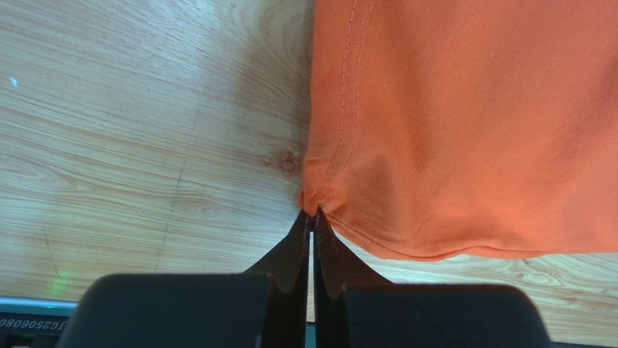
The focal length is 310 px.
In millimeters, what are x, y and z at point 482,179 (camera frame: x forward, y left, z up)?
(150, -81, -1)

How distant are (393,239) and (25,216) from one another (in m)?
0.169

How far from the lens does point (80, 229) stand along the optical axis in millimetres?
139

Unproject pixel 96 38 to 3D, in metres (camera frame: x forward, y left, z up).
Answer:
(0.097, 0.068, 0.043)

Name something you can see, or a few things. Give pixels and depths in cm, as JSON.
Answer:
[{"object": "orange t-shirt", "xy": [465, 123], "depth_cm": 13.2}]

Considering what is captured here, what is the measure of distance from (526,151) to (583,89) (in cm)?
3.2

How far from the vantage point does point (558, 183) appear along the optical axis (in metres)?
0.157

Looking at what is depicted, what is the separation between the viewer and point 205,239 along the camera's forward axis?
0.500ft

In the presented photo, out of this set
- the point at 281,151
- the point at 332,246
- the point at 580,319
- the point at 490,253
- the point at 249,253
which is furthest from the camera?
the point at 580,319

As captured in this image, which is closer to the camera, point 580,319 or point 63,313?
point 63,313

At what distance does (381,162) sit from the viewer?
136 mm

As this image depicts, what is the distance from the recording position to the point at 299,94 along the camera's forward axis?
0.117 meters

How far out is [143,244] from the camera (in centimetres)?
14.9

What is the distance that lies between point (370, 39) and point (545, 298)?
0.807 ft

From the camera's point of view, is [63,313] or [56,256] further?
[63,313]

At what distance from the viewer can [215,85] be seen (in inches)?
4.35

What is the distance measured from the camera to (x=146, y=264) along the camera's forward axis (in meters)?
0.157

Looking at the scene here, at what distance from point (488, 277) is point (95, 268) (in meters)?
0.233
